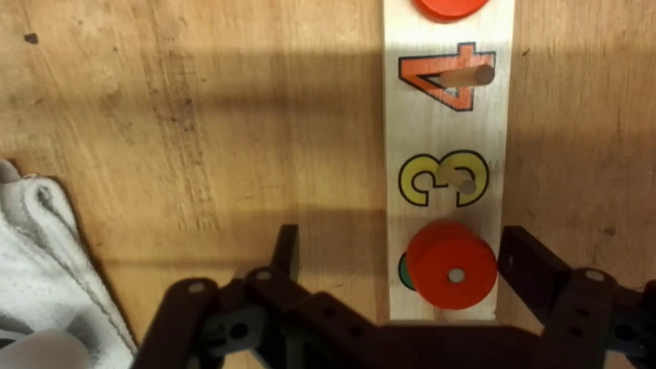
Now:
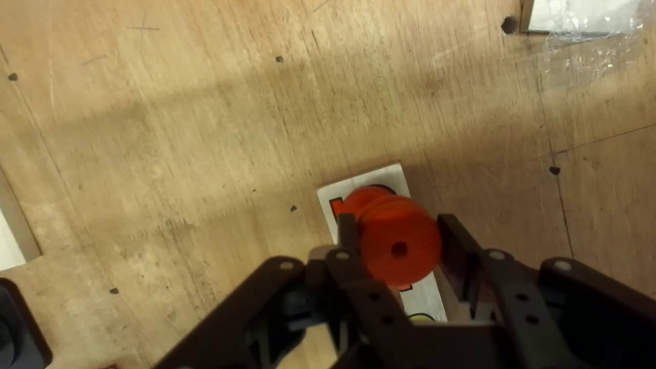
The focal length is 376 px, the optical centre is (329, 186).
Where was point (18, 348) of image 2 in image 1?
out of view
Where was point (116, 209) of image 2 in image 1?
out of view
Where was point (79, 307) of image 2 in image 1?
out of view
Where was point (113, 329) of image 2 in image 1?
[20, 102]
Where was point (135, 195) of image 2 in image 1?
out of view
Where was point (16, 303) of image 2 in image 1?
out of view
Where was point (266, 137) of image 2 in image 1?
out of view
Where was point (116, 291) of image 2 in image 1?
[33, 39]
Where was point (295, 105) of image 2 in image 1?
out of view
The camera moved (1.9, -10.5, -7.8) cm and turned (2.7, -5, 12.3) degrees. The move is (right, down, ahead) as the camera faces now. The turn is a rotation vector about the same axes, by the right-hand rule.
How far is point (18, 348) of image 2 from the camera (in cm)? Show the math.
Same point in image 1: out of view, so can't triangulate
Depth by eye ≈ 27.2 cm
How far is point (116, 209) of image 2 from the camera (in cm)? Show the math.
Same point in image 1: out of view, so can't triangulate
Depth by eye ≈ 25.2 cm
